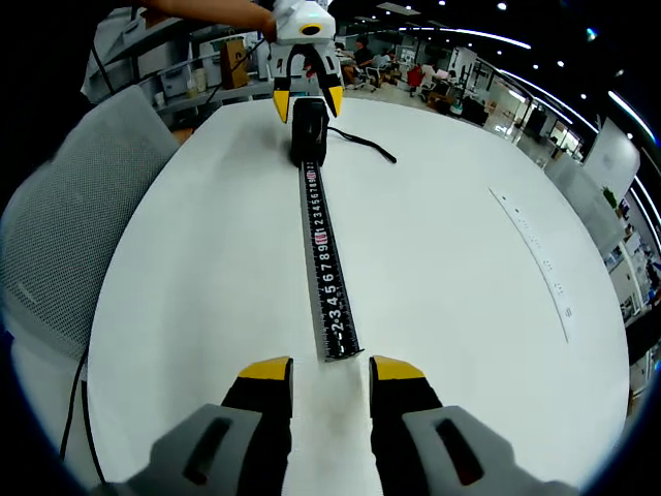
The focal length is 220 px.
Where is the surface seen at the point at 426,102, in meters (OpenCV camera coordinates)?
(2.003, -3.378, 3.645)

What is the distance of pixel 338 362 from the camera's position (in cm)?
14.6

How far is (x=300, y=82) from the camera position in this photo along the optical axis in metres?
0.877

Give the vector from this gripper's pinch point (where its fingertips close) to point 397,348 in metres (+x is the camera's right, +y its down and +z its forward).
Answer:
(0.044, 0.011, 0.030)

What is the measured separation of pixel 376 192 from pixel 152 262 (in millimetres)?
276

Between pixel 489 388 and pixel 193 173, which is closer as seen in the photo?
pixel 489 388

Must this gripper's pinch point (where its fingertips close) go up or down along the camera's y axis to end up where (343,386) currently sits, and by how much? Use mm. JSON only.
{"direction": "down", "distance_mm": 32}

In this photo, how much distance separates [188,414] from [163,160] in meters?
0.418

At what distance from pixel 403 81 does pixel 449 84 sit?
1142mm

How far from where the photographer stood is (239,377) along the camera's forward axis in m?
0.078

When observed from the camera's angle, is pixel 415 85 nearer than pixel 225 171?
No

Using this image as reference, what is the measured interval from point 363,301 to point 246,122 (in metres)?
0.442

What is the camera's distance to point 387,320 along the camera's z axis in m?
0.168

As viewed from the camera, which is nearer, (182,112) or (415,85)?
(182,112)

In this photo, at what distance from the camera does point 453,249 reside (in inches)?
8.71

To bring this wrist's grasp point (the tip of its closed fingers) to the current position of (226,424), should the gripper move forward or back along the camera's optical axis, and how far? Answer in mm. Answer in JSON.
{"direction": "back", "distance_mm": 77}

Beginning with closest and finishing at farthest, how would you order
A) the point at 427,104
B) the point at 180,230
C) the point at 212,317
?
1. the point at 212,317
2. the point at 180,230
3. the point at 427,104

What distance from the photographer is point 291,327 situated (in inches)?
6.24

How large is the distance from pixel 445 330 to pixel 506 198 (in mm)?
330

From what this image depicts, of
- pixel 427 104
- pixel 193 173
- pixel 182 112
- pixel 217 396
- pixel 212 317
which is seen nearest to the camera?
pixel 217 396

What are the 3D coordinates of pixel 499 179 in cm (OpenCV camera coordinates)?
(36.5, -17.0, 36.3)

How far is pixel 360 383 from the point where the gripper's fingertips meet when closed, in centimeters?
3.6

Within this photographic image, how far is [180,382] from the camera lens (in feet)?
0.382

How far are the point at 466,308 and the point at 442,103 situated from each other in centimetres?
511.5

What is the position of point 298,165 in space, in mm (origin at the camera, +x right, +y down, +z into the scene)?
(-49, -121, 274)

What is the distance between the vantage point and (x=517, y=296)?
19.2cm

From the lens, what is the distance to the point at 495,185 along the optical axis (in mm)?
338
